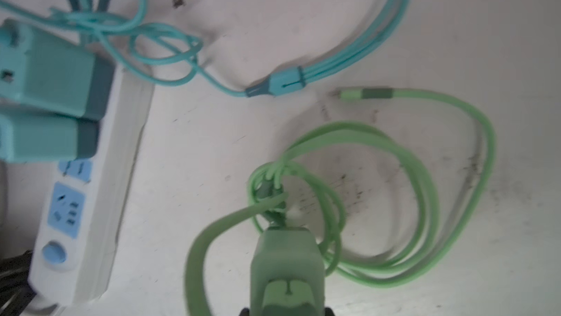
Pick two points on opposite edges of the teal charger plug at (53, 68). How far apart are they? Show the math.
Actual size ≈ 4.1 cm
Edges: (43, 109), (61, 38)
Apparent size = sqrt((61 - 43)^2 + (109 - 38)^2) = 73 px
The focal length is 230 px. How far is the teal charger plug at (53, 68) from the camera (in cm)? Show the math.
Depth = focal length * actual size / apparent size = 230 * 4.1 / 73 = 12.9 cm
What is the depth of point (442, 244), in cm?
14.0
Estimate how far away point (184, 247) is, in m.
0.186
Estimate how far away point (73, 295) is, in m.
0.180
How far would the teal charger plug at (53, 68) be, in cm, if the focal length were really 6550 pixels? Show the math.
Depth = focal length * actual size / apparent size = 6550 * 4.1 / 73 = 367.9 cm
